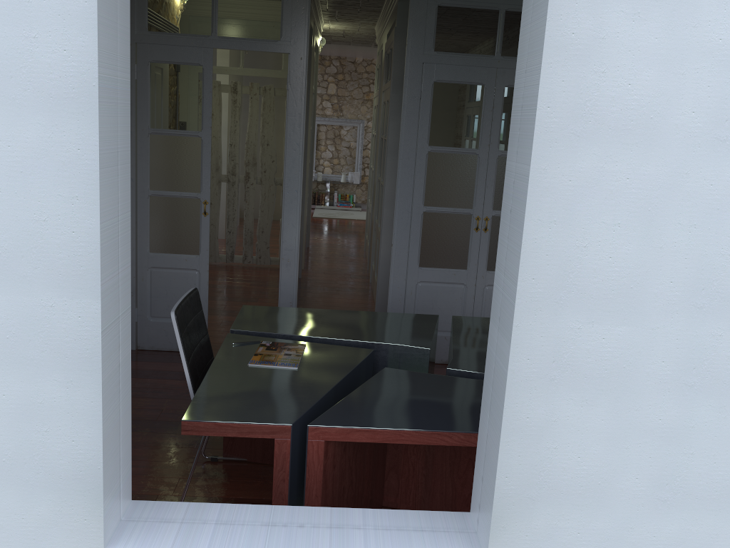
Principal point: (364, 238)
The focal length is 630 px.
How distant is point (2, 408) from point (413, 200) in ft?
10.6

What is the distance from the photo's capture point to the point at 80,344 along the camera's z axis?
1659 mm

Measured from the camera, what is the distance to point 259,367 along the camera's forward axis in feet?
9.13

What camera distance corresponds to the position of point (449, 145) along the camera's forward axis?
176 inches

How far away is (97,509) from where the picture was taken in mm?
1746

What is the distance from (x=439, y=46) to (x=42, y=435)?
352 centimetres

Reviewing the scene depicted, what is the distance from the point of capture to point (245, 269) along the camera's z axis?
23.9 feet

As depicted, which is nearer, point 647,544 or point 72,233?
point 72,233

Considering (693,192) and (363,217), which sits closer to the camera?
(693,192)

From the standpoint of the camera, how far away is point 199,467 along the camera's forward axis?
3172 millimetres

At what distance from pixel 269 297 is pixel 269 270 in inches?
43.3

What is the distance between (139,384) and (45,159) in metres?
2.82

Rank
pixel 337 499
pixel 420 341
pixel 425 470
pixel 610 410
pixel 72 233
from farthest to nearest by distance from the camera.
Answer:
pixel 420 341
pixel 425 470
pixel 337 499
pixel 610 410
pixel 72 233

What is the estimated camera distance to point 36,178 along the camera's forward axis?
1.58m

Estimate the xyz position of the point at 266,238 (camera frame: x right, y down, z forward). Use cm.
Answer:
(-116, 0, 743)

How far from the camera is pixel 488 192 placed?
179 inches

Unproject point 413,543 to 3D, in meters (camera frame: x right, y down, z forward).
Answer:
(0.13, 0.79, 1.64)

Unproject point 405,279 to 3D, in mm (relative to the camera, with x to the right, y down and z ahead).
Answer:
(295, 297, 4618)

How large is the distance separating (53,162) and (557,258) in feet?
4.29

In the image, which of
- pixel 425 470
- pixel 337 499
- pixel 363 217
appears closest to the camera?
pixel 337 499

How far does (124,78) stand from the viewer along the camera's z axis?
1500 mm

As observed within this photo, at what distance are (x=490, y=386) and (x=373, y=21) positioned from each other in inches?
272

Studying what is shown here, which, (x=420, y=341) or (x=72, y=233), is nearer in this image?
(x=72, y=233)
